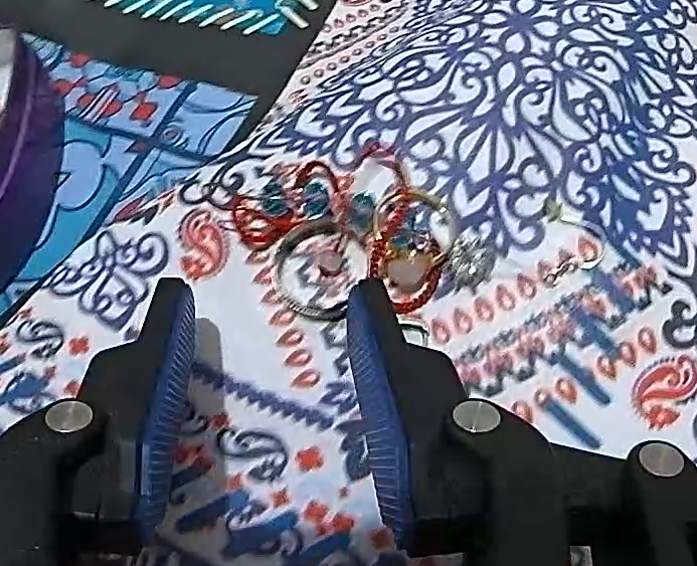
What depth does the camera see the spot at pixel 663,99 at?
Estimated at 5.7 inches.
What is the distance between the camera and the spot at pixel 625,102?
It's about 5.6 inches away.
Would you say the spot at pixel 242,222 sits under 3 inches away from the camera?
No.
Can you tell how far the spot at pixel 208,266 is from the camera?
It's 5.5 inches away.
